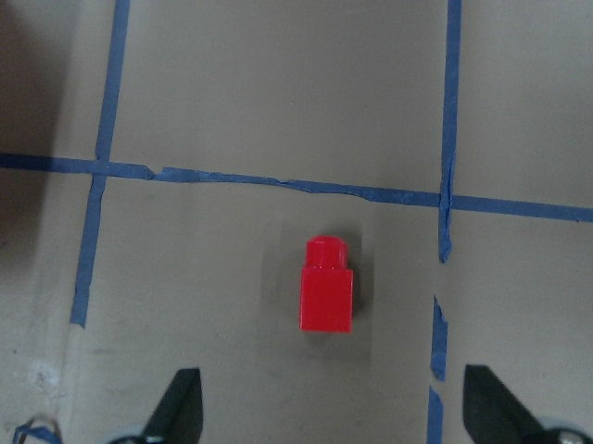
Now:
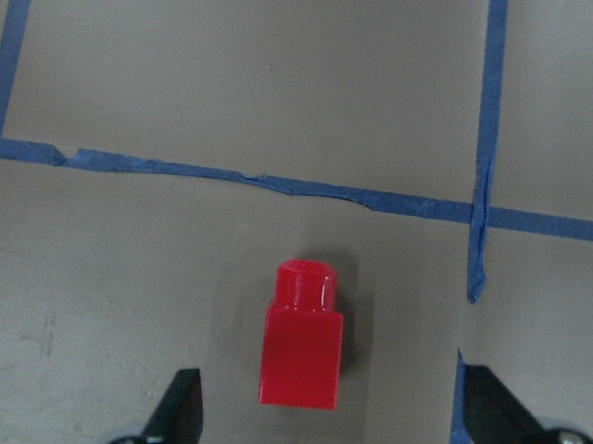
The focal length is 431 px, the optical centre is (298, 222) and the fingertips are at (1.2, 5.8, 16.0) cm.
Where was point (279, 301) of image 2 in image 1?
[309, 263]
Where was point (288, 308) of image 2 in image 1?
[315, 267]
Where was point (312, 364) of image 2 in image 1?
[333, 303]
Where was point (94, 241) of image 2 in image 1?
[179, 232]
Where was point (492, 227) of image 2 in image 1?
[454, 209]
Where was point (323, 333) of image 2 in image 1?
[340, 283]
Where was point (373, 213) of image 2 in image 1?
[370, 203]
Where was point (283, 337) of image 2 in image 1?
[314, 286]
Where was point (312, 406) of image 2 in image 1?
[335, 330]
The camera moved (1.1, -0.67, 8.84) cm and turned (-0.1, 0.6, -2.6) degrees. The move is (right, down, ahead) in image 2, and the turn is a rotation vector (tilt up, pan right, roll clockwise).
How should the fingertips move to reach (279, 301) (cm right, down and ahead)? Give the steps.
Match in image 1: (309, 263)
Lens distortion: small
Without the rotation = (309, 263) rotated by (0.1, -0.6, 2.6) degrees = (303, 263)
Shift in y = 263 - 301 = -38 px
Pixels from centre = 263 - 222 = 41 px
Depth = (focal length * move down - pixels from centre * move ahead) / shift = (431 * (-0.67) - 41 * 8.84) / (-38) = (-288.77 - 362.44) / (-38) = -651.21 / (-38) = 17.1 cm
Right of the camera = (x - centre x) * depth / focal length = (279 - 298) * 17.1 / 431 = -0.8 cm
Down from the camera = (y - centre y) * depth / focal length = (301 - 222) * 17.1 / 431 = 3.1 cm
Offset = (right, down, depth) - fingertips = (-0.8, 3.1, 17.1) - (1.2, 5.8, 16.0) = (-2.0, -2.7, 1.1) cm
Between the fingers? no
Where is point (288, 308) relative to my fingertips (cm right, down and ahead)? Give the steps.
Match in image 1: (315, 267)
Lens distortion: small
Without the rotation = (315, 267) rotated by (0.1, -0.6, 2.6) degrees = (308, 267)
Shift in y = 267 - 308 = -41 px
Pixels from centre = 267 - 222 = 45 px
Depth = (focal length * move down - pixels from centre * move ahead) / shift = (431 * (-0.67) - 45 * 8.84) / (-41) = (-288.77 - 397.8) / (-41) = -686.57 / (-41) = 16.7 cm
Right of the camera = (x - centre x) * depth / focal length = (288 - 298) * 16.7 / 431 = -0.4 cm
Down from the camera = (y - centre y) * depth / focal length = (308 - 222) * 16.7 / 431 = 3.3 cm
Offset = (right, down, depth) - fingertips = (-0.4, 3.3, 16.7) - (1.2, 5.8, 16.0) = (-1.6, -2.5, 0.7) cm
Between the fingers? no
